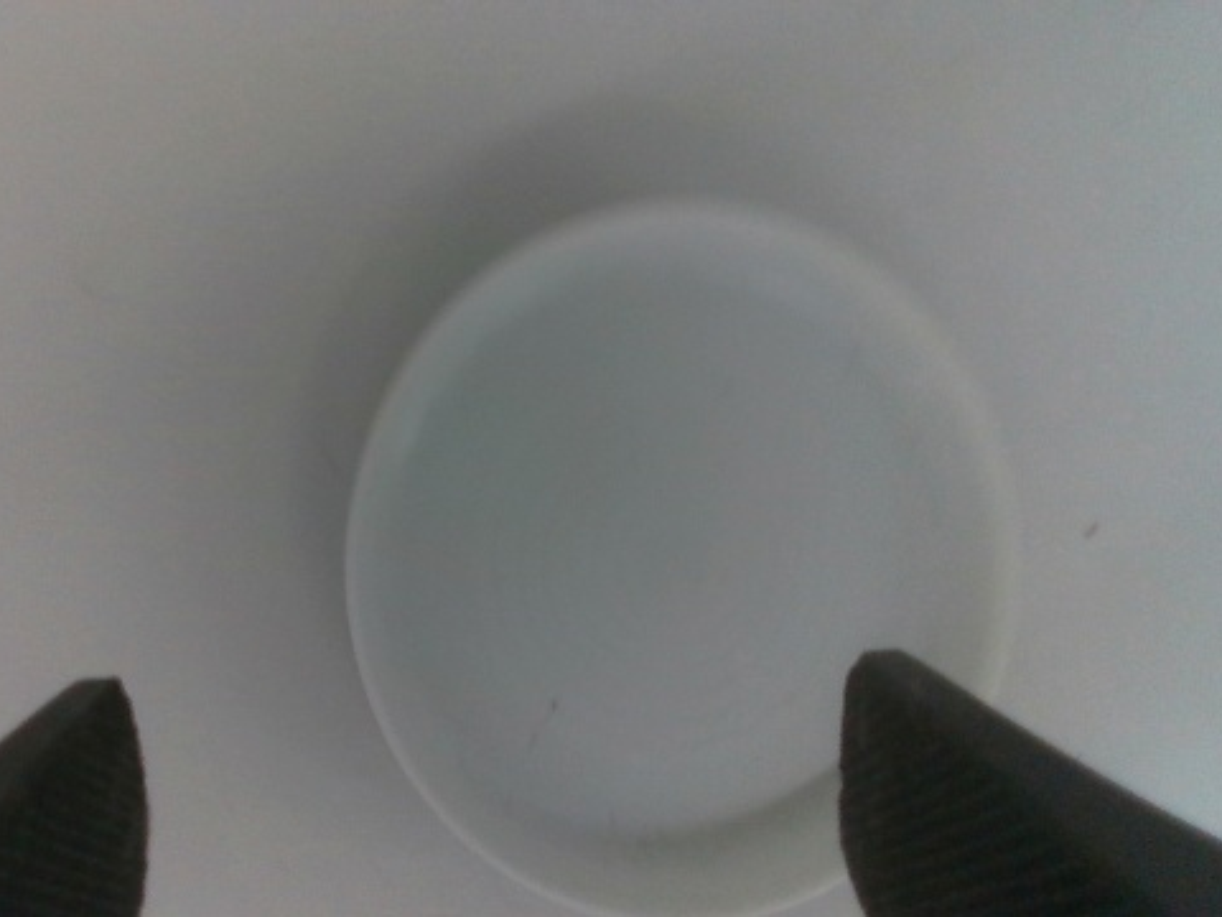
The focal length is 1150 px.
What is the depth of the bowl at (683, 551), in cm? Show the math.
True size ≈ 20.7 cm
Edges: (454, 831), (891, 284)
Size in pixels = sqrt((891 - 454)^2 + (831 - 284)^2) = 700 px
Distance = focal length * true size / size in pixels = 1150 * 20.7 / 700 = 34.0 cm
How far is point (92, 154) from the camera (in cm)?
31.7
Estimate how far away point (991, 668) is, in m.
0.343
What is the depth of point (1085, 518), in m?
0.355
